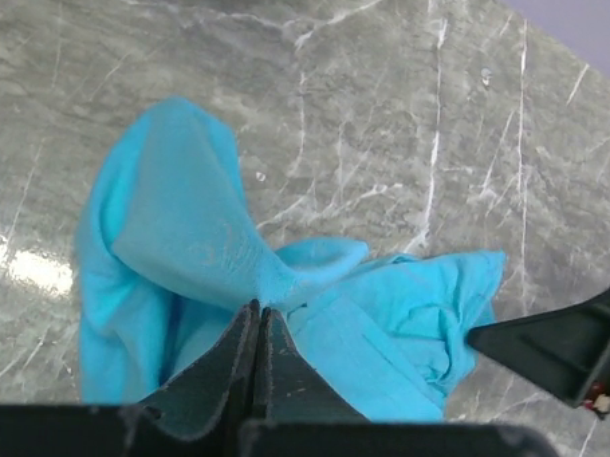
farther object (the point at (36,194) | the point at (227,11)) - The point at (227,11).
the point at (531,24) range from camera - 54.2 centimetres.
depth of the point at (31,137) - 31.4 centimetres.
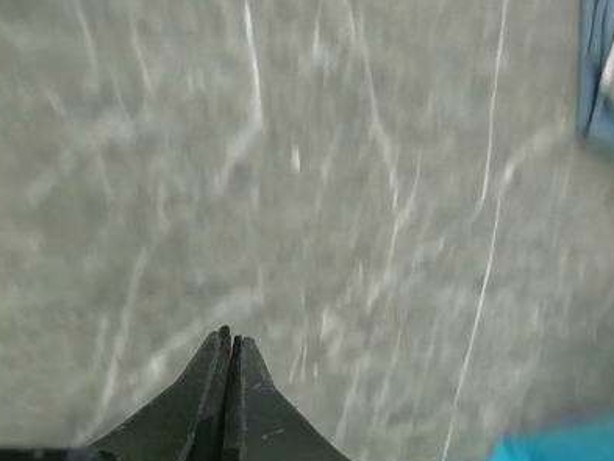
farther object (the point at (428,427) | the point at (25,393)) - The point at (428,427).
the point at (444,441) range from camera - 49.8 centimetres.
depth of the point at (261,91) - 47.0 centimetres.
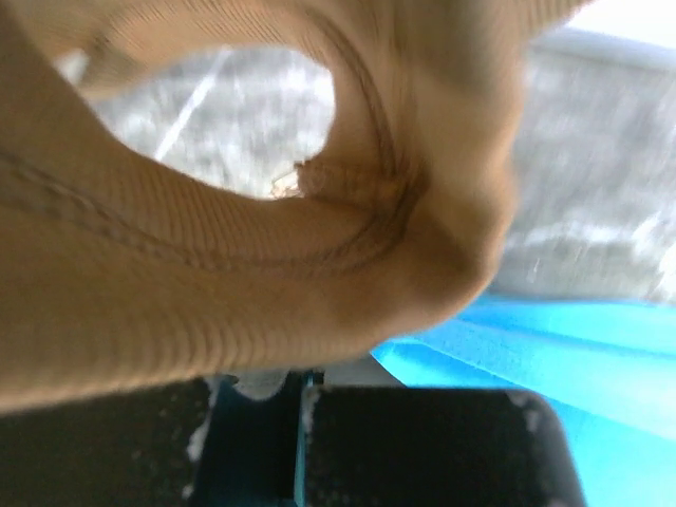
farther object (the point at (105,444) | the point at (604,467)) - The point at (604,467).
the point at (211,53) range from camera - 20.5 centimetres.
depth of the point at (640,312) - 17.1 centimetres.
